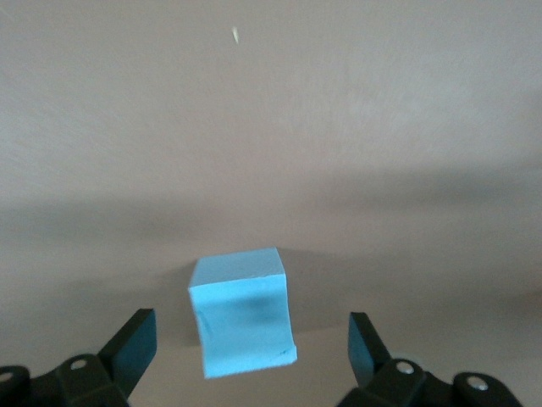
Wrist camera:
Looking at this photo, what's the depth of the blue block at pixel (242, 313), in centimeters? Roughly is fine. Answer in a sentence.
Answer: From where the picture was taken, the blue block at pixel (242, 313) is about 19 cm away.
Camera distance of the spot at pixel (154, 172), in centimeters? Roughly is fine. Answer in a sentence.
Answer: Along the camera's viewing axis, the spot at pixel (154, 172) is 24 cm out.
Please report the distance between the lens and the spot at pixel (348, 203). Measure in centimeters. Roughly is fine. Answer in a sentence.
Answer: Relative to the camera, the spot at pixel (348, 203) sits at a depth of 25 cm.
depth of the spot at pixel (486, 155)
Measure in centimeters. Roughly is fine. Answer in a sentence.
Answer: The spot at pixel (486, 155) has a depth from the camera of 26 cm.
